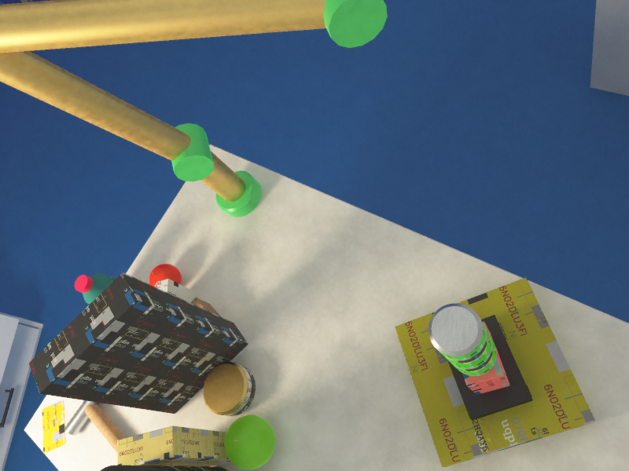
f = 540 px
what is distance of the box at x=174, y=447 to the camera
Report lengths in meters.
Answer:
0.7
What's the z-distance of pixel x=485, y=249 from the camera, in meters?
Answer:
1.5
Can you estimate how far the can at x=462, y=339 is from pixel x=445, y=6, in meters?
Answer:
1.7
